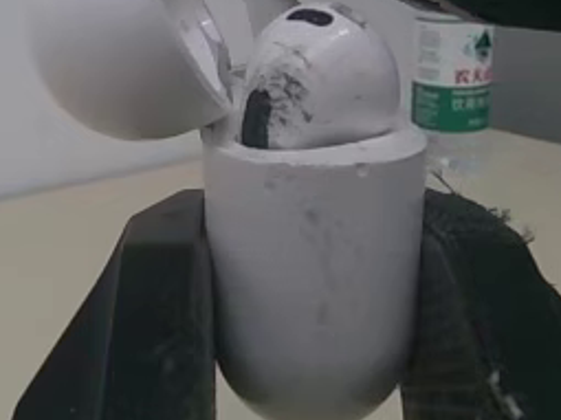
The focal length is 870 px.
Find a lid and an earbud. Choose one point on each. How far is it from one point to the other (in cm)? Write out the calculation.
Lid: pixel (128, 42), depth ~ 7.4 cm
Earbud: pixel (324, 78), depth ~ 7.6 cm
Gap in the image plane ~ 1.7 cm
Depth gap = 7.6 - 7.4 = 0.2 cm
Total distance = sqrt(gap in the image plane**2 + depth gap**2) = sqrt(1.7**2 + 0.2**2) = 1.7 cm
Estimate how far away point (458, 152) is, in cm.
73.8
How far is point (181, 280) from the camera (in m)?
0.073
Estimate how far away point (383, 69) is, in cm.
7.8
